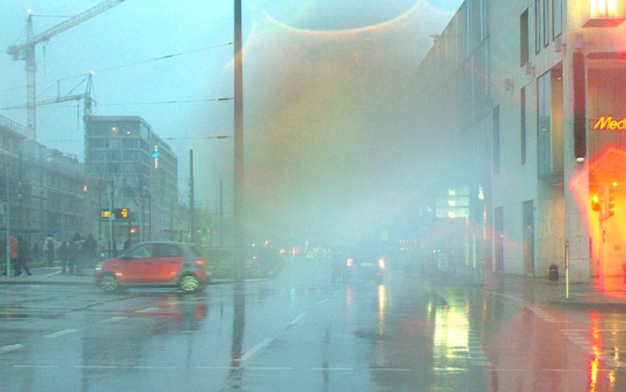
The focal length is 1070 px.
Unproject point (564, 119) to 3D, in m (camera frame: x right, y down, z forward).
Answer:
(10.78, -3.12, 45.44)

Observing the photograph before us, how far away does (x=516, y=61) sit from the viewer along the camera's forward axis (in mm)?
55420

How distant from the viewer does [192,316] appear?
109 ft

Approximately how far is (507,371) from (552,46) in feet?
55.7

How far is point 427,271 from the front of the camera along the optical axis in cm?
5664

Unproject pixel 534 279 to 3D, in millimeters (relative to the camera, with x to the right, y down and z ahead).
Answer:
(11689, 4204, 55766)

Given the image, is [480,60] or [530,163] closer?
[530,163]

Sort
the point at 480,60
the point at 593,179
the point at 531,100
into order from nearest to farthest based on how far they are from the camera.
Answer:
the point at 593,179 < the point at 531,100 < the point at 480,60

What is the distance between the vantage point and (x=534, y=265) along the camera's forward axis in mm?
55804

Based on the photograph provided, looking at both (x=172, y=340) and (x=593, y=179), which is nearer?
(x=172, y=340)

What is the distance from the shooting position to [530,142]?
171ft

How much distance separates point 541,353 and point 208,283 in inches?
897

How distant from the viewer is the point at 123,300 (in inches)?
1309

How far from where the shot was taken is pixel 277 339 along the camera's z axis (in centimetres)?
1642

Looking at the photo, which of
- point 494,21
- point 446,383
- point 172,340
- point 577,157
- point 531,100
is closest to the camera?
point 172,340

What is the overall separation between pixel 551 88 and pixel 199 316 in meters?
22.5

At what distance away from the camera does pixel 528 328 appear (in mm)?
55696

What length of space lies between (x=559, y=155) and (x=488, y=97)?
1446cm

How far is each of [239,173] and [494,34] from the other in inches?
876

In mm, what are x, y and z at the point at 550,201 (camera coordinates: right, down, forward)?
(11384, 250, 50586)

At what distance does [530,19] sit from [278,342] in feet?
130

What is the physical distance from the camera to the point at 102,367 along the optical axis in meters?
13.0

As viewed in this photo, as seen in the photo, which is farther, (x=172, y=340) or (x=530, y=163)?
(x=530, y=163)
